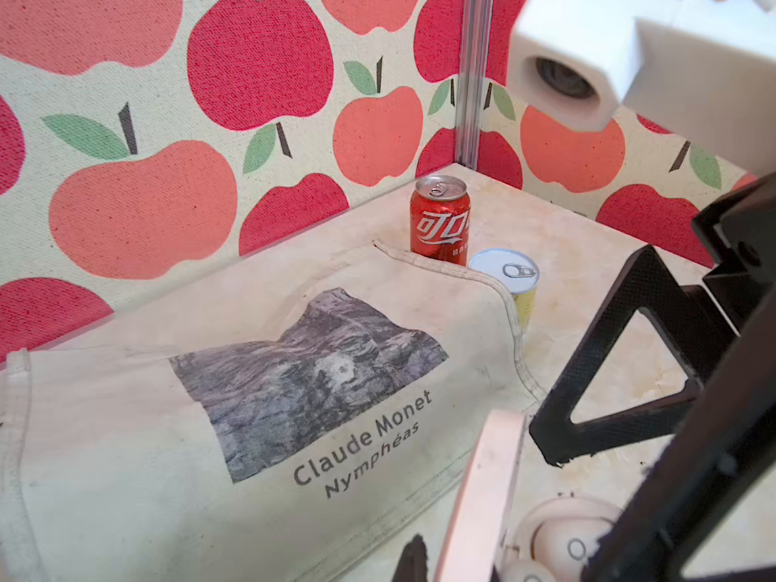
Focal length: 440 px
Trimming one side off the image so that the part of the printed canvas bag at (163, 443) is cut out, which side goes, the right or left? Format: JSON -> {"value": "left"}
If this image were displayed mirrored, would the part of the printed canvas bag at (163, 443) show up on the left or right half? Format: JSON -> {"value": "right"}
